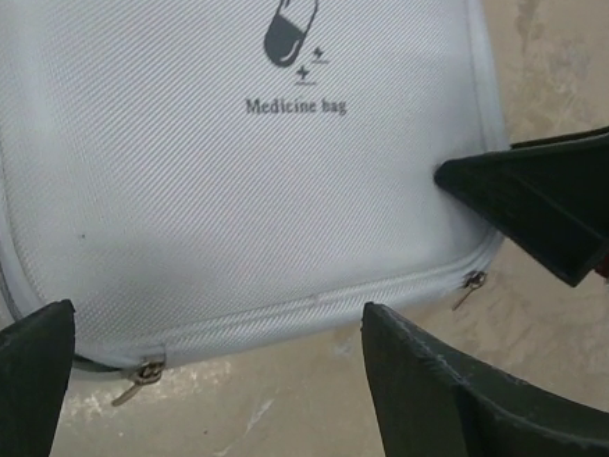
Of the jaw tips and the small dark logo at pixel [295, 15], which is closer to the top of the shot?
the small dark logo at pixel [295, 15]
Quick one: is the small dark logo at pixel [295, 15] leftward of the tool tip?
no
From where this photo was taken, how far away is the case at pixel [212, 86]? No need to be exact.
21cm
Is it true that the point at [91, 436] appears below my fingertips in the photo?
yes
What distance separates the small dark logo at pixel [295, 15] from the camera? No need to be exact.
23cm
